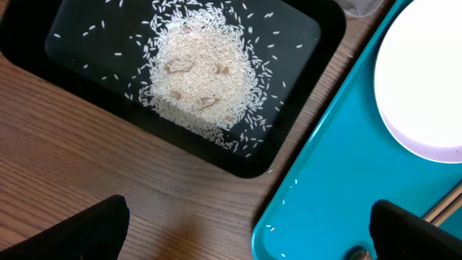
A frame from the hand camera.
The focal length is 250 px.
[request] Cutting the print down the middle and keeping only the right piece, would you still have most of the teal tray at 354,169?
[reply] yes
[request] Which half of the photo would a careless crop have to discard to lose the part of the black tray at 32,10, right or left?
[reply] left
